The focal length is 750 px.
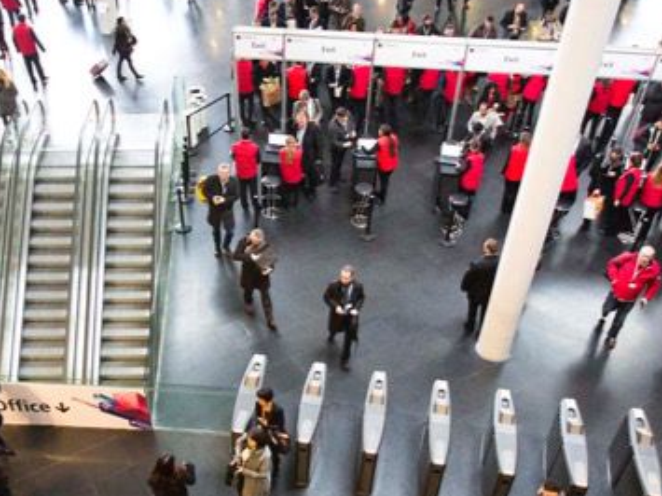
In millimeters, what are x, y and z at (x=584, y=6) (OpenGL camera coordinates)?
(2182, 2078, -6865)

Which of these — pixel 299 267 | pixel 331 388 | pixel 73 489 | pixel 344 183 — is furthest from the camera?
pixel 344 183

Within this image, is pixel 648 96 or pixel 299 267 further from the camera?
pixel 648 96

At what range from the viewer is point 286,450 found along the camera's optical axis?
284 inches

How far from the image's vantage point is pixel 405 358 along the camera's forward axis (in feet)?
30.3

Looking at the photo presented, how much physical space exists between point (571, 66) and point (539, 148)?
3.01ft

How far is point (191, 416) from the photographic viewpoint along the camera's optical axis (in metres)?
8.01

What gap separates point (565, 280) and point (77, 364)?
22.0 feet

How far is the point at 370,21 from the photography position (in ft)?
61.1

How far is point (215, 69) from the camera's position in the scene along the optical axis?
15.7 m

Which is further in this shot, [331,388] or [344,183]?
[344,183]

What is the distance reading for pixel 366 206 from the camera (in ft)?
37.1

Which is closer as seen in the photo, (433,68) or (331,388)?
(331,388)

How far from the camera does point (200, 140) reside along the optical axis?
13.0 m

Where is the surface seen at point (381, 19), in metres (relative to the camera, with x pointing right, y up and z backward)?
(1.16, 5.49, -18.80)

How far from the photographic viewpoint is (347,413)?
8445mm

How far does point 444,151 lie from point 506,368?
378 centimetres

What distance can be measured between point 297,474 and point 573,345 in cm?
413

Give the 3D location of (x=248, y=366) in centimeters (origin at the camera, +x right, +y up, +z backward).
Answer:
(-97, -139, -862)

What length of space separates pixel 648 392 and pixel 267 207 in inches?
234

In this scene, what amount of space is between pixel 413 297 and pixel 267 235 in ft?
8.19

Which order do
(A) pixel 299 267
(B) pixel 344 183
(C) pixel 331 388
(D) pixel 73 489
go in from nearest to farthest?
(D) pixel 73 489 < (C) pixel 331 388 < (A) pixel 299 267 < (B) pixel 344 183

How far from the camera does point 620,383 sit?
908 centimetres
